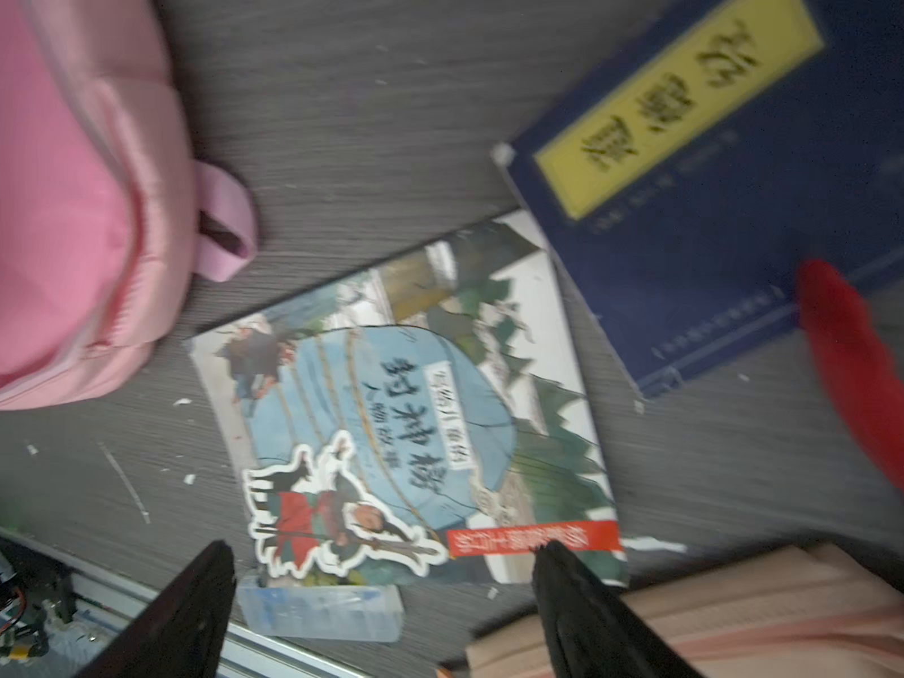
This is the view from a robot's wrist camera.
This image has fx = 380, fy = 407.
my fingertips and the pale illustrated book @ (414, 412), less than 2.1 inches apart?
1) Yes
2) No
2) No
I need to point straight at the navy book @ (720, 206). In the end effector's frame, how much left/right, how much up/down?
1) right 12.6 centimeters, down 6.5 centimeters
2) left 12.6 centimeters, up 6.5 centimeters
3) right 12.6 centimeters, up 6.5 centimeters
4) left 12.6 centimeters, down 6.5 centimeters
3) right 12.6 centimeters, up 6.5 centimeters
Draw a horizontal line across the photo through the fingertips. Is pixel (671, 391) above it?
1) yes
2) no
1) yes
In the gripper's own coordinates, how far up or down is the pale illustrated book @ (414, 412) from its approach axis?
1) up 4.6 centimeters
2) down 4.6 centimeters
2) down 4.6 centimeters
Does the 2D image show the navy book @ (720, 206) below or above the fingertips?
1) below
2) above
2) above
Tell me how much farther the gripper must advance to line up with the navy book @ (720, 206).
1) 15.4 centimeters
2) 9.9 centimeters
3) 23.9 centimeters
2) 9.9 centimeters
